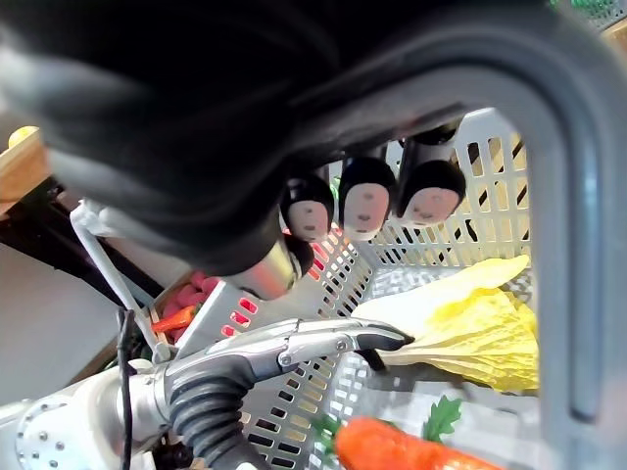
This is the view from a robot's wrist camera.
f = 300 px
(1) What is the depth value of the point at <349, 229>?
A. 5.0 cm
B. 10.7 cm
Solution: B. 10.7 cm
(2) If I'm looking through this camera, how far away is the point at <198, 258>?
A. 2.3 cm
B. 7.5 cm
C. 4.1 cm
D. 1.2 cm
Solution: B. 7.5 cm
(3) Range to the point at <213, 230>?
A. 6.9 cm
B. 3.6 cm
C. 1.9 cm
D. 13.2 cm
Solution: A. 6.9 cm
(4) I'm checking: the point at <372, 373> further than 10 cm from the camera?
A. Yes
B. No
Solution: A. Yes
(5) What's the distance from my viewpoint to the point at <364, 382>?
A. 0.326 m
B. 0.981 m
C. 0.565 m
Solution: A. 0.326 m
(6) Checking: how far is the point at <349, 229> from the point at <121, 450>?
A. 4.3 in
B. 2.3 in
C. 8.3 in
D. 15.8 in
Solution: C. 8.3 in
